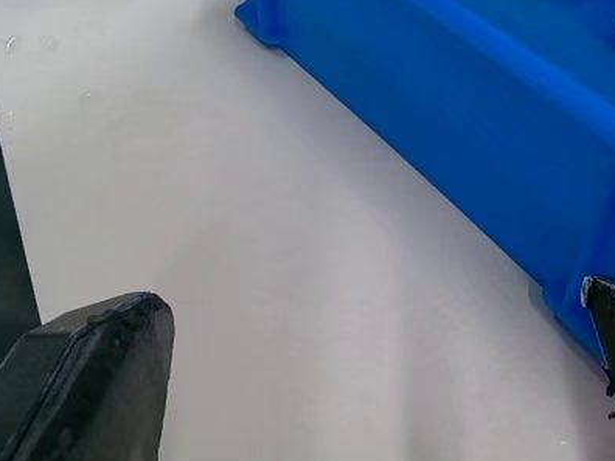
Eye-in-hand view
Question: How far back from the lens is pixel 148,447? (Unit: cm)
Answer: 8.0

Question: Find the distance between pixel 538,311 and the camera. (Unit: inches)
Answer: 8.6

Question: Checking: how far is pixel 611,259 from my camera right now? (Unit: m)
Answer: 0.173

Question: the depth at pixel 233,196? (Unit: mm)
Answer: 277

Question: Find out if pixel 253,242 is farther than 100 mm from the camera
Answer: yep

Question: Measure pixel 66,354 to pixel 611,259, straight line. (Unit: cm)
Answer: 15.6

